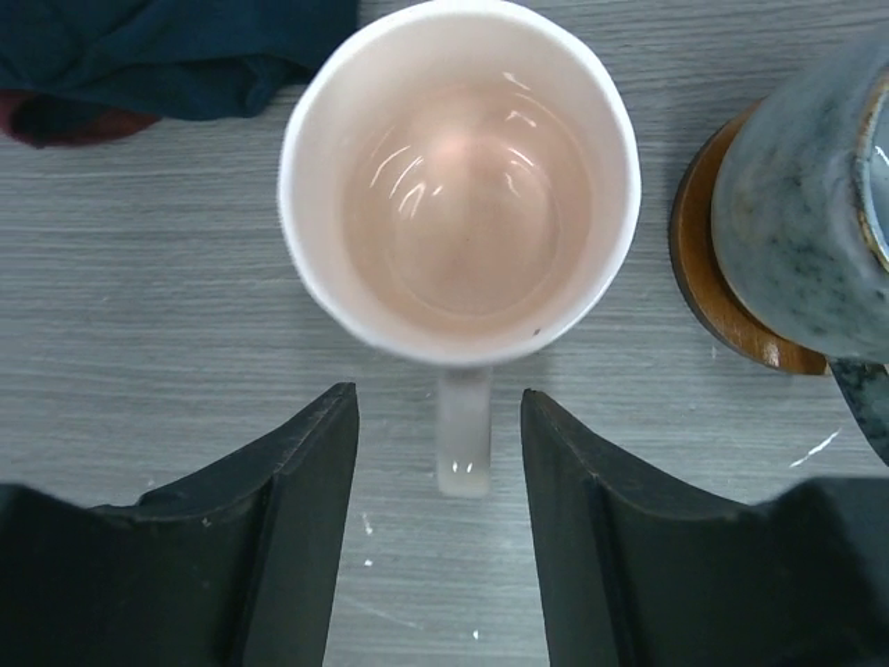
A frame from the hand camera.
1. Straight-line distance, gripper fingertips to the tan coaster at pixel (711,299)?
12.2 centimetres
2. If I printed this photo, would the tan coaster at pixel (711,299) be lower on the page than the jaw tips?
no
